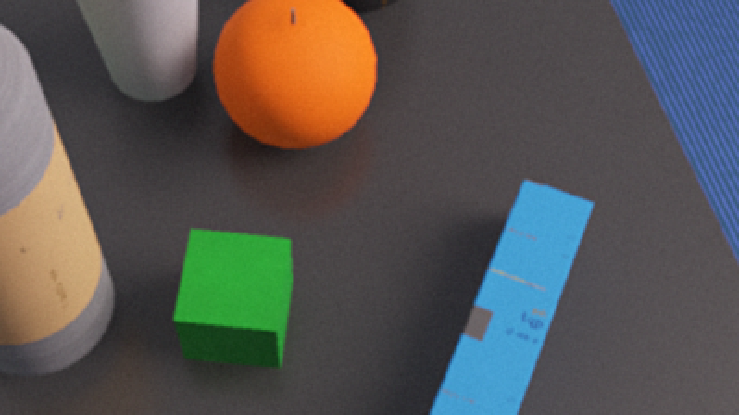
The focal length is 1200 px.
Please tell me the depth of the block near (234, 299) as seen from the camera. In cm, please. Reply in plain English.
The block near (234, 299) is at a depth of 55.1 cm.
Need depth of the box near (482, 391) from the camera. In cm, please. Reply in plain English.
In this image, the depth of the box near (482, 391) is roughly 53.9 cm.
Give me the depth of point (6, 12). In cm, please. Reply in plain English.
From the lens, point (6, 12) is about 68.3 cm away.
